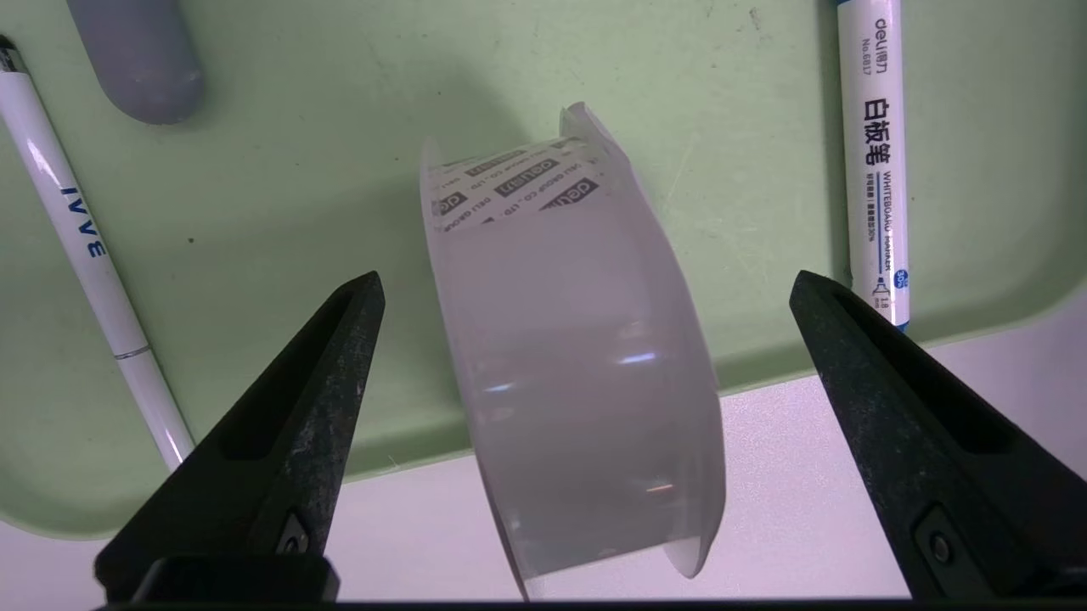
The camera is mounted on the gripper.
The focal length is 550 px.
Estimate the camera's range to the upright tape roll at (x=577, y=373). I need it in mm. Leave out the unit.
83

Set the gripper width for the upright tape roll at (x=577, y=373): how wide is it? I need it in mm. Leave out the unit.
38

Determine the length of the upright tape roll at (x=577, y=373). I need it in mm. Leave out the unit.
80

